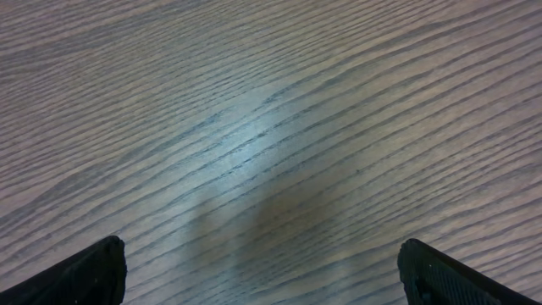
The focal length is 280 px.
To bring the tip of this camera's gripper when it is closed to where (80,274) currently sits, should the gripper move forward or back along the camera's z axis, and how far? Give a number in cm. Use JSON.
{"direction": "back", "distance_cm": 2.3}

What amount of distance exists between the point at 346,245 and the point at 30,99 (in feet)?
0.79

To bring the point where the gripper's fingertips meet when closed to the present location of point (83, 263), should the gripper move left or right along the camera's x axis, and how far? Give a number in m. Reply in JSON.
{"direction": "left", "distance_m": 0.049}

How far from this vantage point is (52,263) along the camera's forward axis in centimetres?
18.0

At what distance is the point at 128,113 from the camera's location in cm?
18.9

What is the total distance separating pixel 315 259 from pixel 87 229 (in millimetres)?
153

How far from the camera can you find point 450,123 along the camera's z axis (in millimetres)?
187

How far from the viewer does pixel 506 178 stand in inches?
7.24

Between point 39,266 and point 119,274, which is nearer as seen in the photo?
point 119,274

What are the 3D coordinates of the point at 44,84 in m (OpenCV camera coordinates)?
(-0.158, -0.047, 0.192)

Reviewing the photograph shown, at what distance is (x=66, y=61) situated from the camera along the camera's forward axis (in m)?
0.19

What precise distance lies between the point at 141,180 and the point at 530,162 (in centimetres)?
26.4

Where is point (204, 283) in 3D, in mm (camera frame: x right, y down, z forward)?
(-42, 86, 179)

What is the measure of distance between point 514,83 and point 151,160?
25.7 cm

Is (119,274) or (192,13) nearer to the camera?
(119,274)

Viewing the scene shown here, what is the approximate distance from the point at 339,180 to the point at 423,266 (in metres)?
0.10

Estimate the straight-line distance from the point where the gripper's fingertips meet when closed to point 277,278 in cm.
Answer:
9.7

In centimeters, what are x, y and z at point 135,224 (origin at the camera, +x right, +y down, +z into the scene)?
(-8.9, 4.9, 18.2)

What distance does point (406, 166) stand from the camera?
185 mm

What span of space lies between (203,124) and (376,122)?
118mm

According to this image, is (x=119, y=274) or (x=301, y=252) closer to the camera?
(x=119, y=274)

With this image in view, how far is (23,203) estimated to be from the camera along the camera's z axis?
0.18 metres

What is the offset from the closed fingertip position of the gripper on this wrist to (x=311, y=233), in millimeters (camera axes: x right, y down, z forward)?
(28, 19, 86)

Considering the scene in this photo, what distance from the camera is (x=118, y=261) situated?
9.0 cm

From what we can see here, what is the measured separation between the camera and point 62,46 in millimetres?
194
